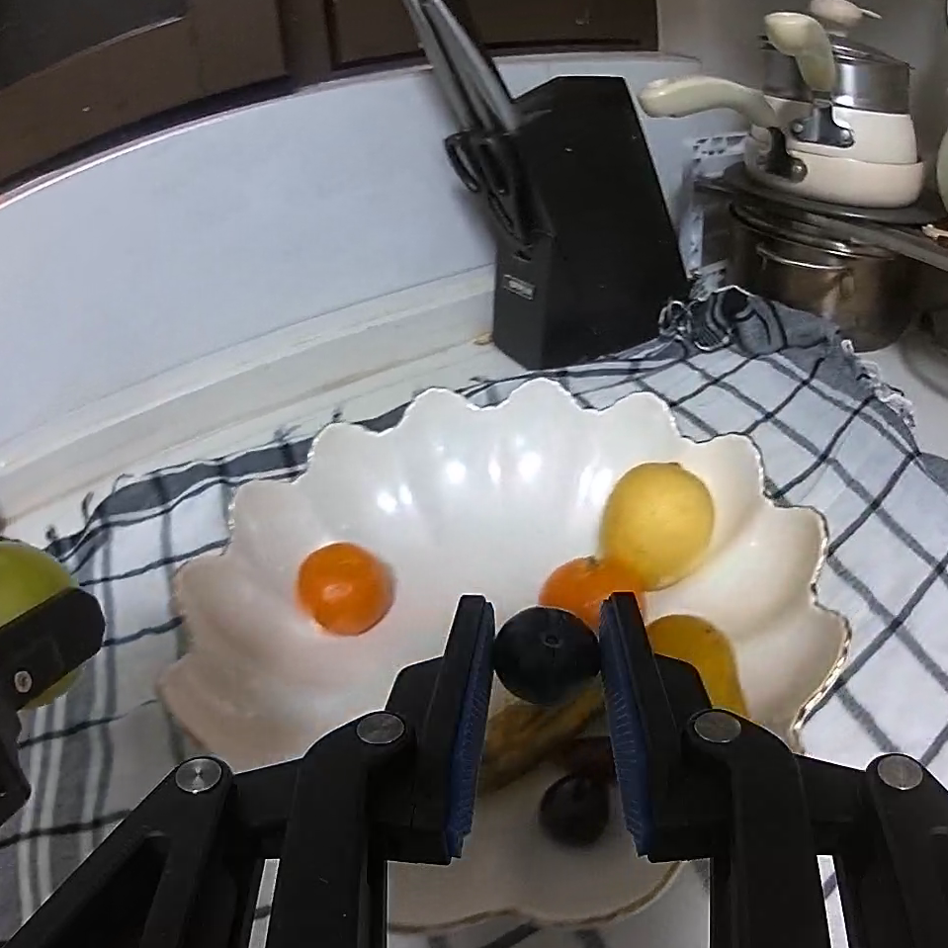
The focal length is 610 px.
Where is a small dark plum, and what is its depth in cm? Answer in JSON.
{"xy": [544, 653], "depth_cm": 11.3}
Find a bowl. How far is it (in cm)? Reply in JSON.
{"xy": [458, 464], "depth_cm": 34.5}
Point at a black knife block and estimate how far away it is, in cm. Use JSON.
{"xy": [586, 216], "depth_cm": 43.0}
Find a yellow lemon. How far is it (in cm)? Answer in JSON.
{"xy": [655, 525], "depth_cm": 27.0}
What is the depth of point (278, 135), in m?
0.390
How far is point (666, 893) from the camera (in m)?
0.185
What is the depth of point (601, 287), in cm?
47.1
